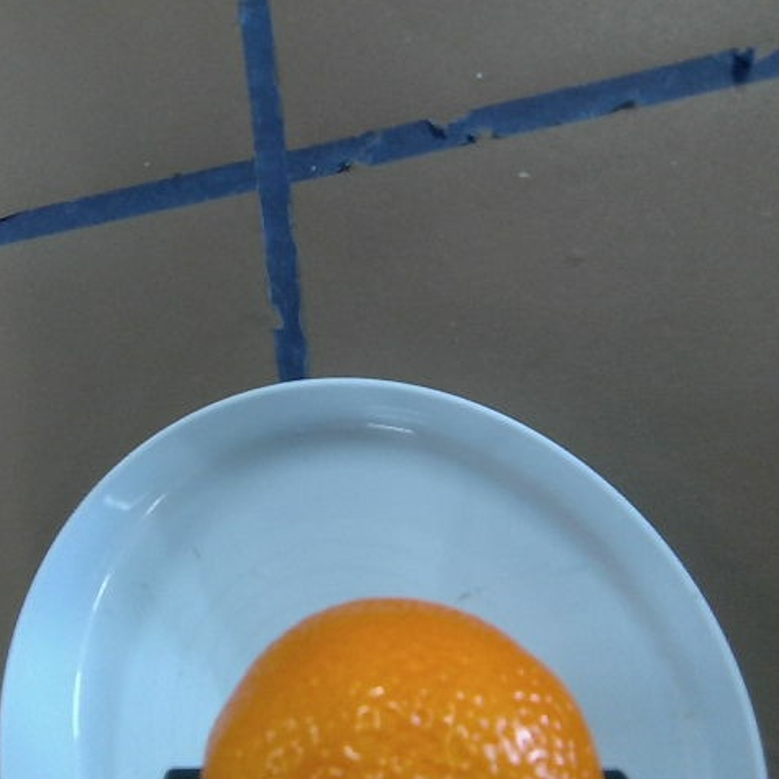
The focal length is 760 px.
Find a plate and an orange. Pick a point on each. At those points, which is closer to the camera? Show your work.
Plate: at (291, 501), depth ~ 20.7 cm
Orange: at (386, 689), depth ~ 15.6 cm
Depths: 15.6 < 20.7
Closer to the camera: orange
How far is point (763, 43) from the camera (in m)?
0.19
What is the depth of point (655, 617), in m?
0.17
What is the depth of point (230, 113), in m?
0.23
